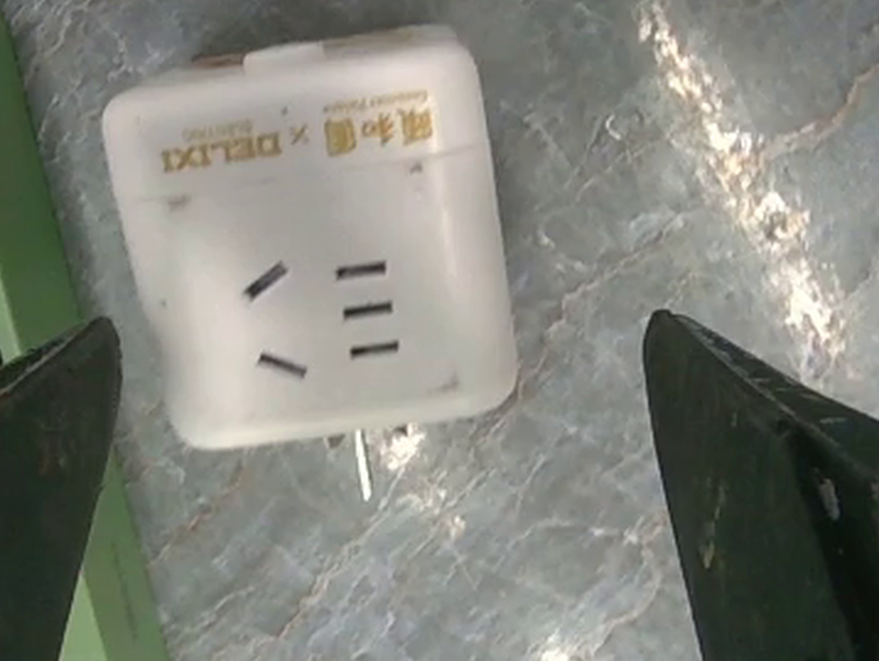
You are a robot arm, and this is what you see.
Q1. Splitting the image down the middle and listing items per half, on which half's list, right or left, does the white cube adapter not appear?
A1. Right

Q2. Would the white cube adapter sit on the right once the photo is rotated through 180 degrees?
A2. Yes

